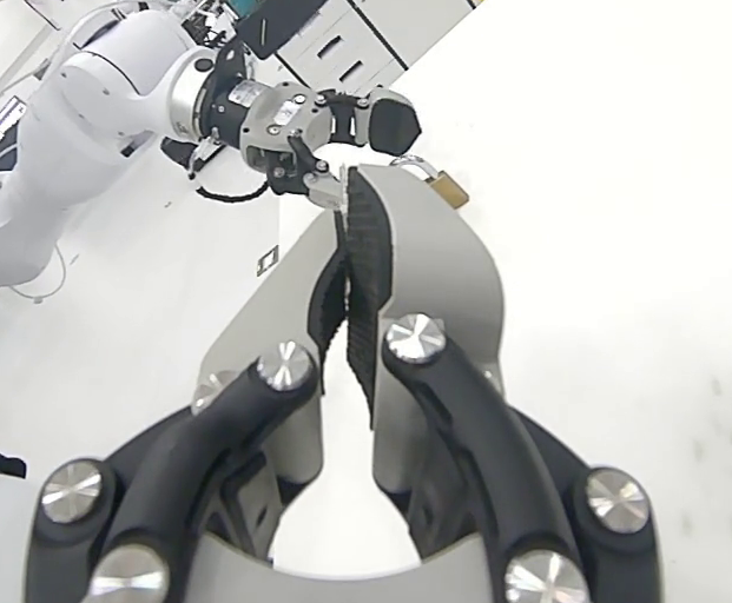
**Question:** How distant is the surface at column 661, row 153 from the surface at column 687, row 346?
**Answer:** Close to 0.132 metres.

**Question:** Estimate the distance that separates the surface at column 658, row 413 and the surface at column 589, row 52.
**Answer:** Approximately 0.313 metres.

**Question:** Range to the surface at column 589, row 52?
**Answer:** It's roughly 0.437 metres from the lens.

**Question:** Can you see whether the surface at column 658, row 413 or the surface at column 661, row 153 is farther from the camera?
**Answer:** The surface at column 661, row 153, by depth.

